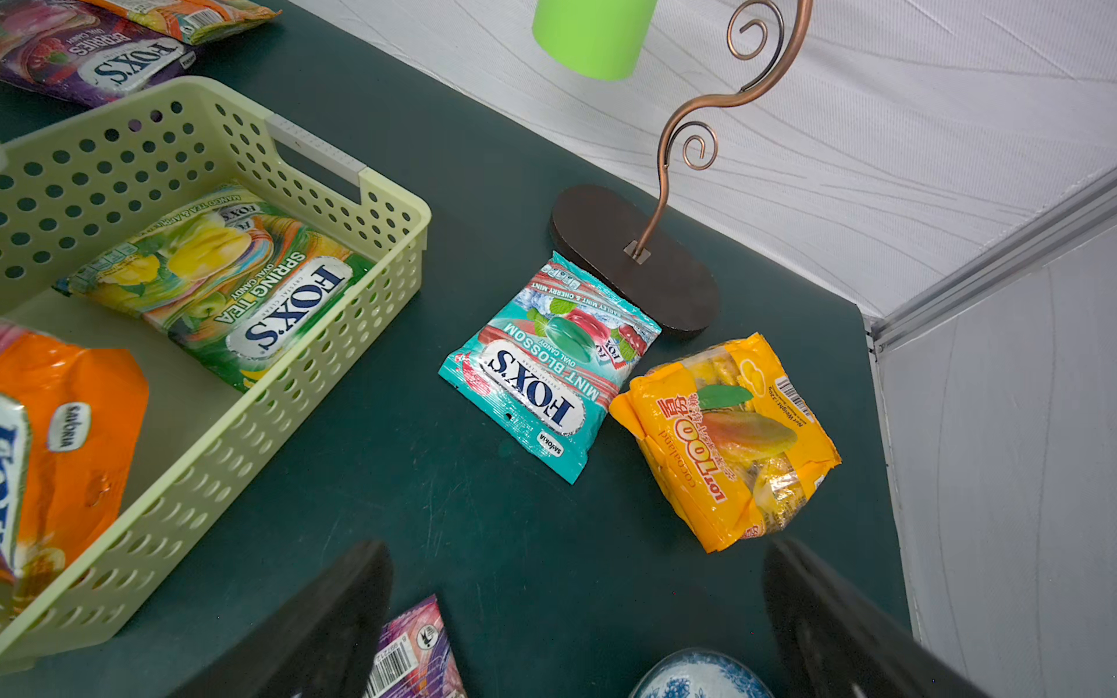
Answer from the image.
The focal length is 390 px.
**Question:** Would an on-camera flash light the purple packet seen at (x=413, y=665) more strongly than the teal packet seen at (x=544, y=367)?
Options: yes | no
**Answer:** yes

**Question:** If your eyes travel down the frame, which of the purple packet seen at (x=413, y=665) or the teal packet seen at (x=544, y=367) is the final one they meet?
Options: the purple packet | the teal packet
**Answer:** the purple packet

